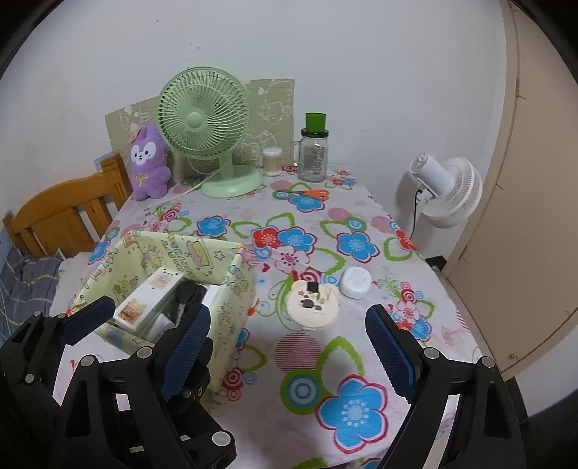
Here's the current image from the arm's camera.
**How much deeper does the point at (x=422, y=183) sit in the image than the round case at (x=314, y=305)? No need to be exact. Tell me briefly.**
The gap is 13 in.

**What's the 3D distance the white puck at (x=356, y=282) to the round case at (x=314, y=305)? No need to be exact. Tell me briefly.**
I get 3 in.

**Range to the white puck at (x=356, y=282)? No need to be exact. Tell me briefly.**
Its depth is about 12 in.

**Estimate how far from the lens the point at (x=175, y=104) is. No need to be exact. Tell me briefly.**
Estimated at 13 in.

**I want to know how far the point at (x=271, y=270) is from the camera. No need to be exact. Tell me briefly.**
That's 14 in.

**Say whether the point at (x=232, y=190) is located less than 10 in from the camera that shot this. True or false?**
False.

